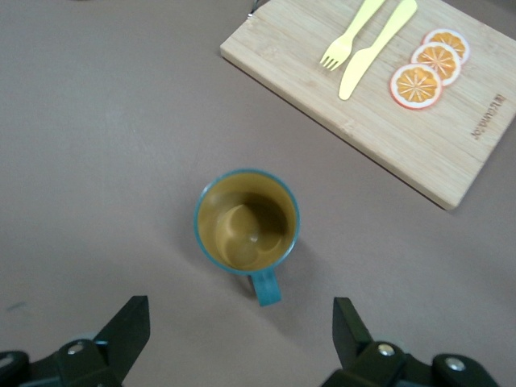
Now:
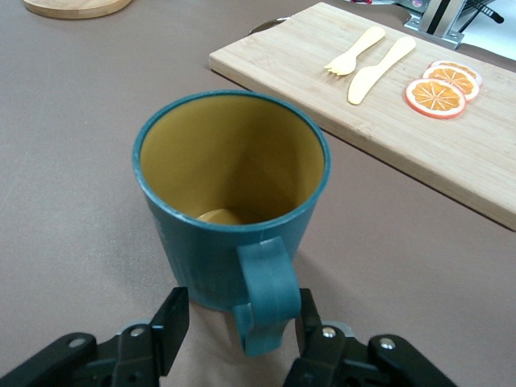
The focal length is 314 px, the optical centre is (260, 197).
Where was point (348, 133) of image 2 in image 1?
[335, 129]
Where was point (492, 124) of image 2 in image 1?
[459, 111]
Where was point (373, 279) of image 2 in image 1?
[337, 250]
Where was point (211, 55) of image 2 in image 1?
[222, 46]
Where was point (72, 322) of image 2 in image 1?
[165, 281]
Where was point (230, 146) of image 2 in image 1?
[243, 188]
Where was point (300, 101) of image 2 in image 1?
[298, 100]
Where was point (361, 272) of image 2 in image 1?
[330, 245]
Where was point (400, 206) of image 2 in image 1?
[366, 193]
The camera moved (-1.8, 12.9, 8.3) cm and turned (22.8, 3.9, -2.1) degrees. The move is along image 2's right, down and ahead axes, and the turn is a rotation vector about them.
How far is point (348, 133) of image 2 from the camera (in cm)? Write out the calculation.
Match in image 1: (335, 129)
Lens distortion: small
Without the rotation = (335, 129) rotated by (-22.8, -3.9, 2.1) degrees = (312, 258)
Shift in y = 258 - 133 = 125 px
Pixels from centre = 258 - 197 = 61 px
Depth = (focal length · move down - pixels from centre · move ahead) / shift = (314 · 12.9 - 61 · 8.3) / 125 = (4050.6 - 506.3) / 125 = 3544.3 / 125 = 28.4 cm
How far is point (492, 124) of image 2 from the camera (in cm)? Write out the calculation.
Match in image 1: (459, 111)
Lens distortion: small
Without the rotation = (459, 111) rotated by (-22.8, -3.9, 2.1) degrees = (427, 246)
Shift in y = 246 - 124 = 122 px
Pixels from centre = 246 - 197 = 49 px
Depth = (focal length · move down - pixels from centre · move ahead) / shift = (314 · 12.9 - 49 · 8.3) / 122 = (4050.6 - 406.7) / 122 = 3643.9 / 122 = 29.9 cm
